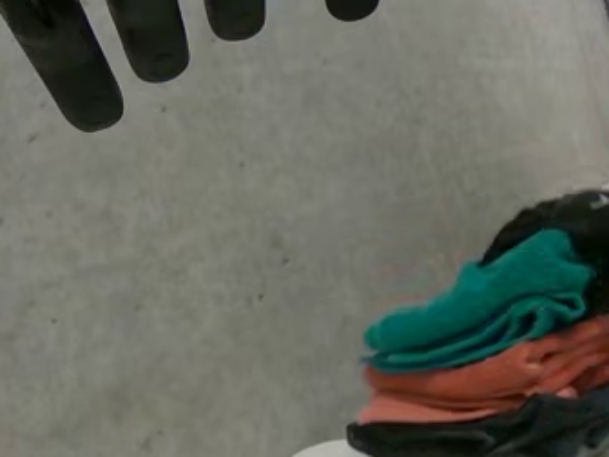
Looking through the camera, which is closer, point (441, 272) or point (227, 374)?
point (227, 374)

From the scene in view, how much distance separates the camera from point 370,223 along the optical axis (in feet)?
3.798

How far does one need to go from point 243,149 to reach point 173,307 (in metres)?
0.257

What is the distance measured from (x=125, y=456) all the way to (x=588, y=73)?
75.53 inches

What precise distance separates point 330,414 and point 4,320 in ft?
1.535

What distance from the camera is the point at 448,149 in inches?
55.15

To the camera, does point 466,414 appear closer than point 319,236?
Yes

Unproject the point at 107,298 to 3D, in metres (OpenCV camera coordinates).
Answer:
(-0.208, 0.076, 0.776)

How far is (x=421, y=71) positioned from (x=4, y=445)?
1.014 metres

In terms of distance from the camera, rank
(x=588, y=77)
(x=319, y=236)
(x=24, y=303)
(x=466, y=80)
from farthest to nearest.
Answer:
(x=588, y=77)
(x=466, y=80)
(x=319, y=236)
(x=24, y=303)

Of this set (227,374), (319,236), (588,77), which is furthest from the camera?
(588,77)

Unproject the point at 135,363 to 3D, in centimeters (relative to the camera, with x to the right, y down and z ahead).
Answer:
(-18.2, 14.7, 78.0)

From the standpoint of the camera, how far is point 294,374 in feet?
3.129

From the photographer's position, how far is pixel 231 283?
0.910m

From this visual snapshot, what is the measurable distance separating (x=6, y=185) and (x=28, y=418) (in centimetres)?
22.6

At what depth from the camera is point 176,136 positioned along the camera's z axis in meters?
0.902

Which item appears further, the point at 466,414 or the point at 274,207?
the point at 274,207

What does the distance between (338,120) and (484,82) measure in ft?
1.927

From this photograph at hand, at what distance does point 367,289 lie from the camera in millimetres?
1111

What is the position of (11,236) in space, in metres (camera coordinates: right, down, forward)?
(-0.282, 0.010, 0.718)

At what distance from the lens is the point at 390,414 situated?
2.013 ft

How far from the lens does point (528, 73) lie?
5.899 feet

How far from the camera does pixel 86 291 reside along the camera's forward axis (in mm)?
761
